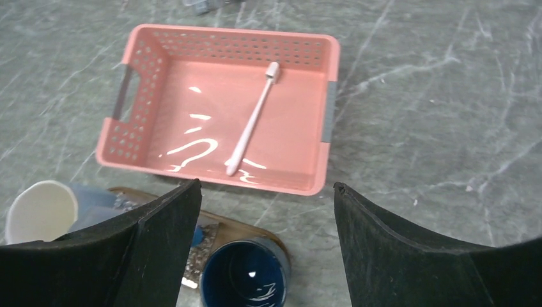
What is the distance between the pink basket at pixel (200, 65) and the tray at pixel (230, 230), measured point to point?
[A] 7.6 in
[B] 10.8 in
B

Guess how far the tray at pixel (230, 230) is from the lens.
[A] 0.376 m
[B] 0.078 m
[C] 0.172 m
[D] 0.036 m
A

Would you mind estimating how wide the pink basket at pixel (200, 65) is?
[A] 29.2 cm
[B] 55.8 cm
A

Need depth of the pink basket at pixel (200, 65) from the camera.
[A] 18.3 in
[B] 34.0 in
A

